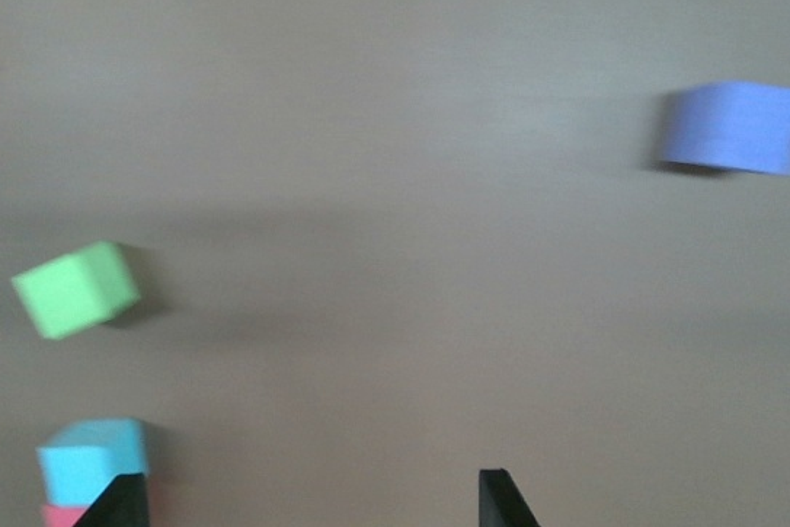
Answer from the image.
Check the distance from my fingertips to the green block at (x=77, y=290).

0.38 meters.

